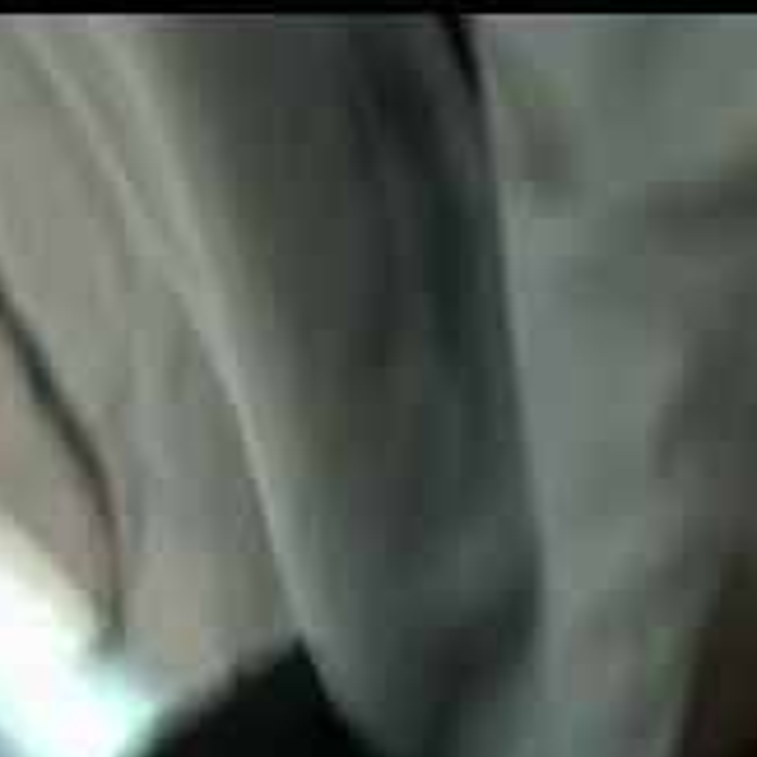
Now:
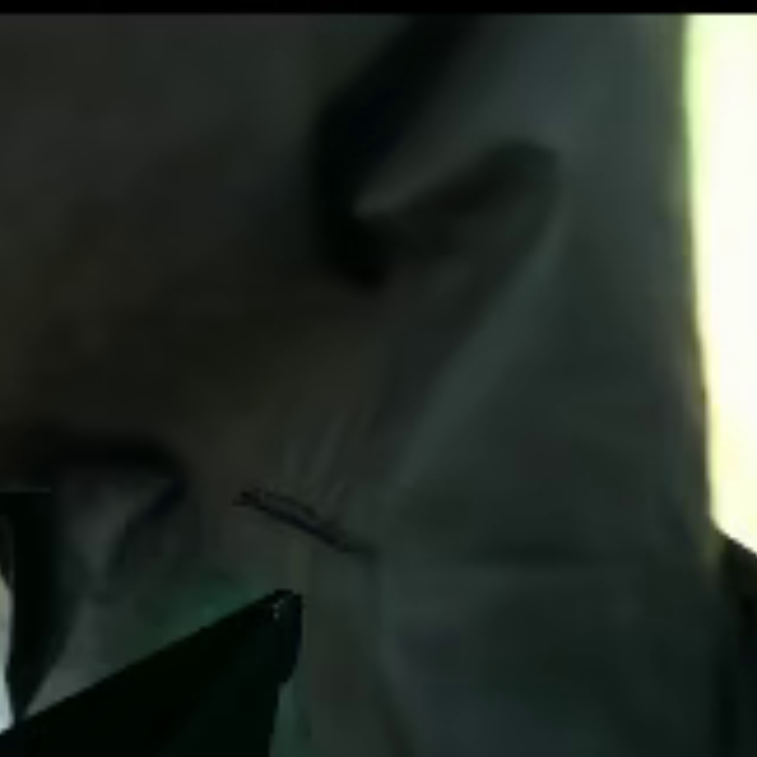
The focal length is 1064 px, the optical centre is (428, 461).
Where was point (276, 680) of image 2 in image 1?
on the gripper
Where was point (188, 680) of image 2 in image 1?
on the gripper
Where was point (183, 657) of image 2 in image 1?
on the gripper
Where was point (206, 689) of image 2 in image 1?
on the gripper
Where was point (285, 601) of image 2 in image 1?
on the gripper
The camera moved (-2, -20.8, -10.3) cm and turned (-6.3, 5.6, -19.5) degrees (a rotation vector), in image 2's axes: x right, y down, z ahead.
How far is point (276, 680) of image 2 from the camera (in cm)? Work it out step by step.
Match in image 1: it moves with the camera, so can't triangulate
Depth ≈ 15.8 cm
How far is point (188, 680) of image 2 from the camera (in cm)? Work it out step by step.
Match in image 1: it moves with the camera, so can't triangulate
Depth ≈ 13.1 cm
